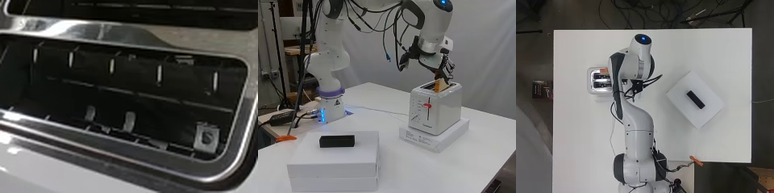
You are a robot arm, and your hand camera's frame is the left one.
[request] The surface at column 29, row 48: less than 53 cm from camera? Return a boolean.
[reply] true
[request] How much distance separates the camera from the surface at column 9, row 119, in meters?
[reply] 0.223 m
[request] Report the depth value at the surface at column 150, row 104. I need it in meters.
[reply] 0.236 m
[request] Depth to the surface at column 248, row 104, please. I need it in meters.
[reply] 0.165 m
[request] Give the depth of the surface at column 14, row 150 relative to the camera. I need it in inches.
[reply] 8.4 in
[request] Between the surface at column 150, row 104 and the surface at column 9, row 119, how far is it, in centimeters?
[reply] 6.3 cm
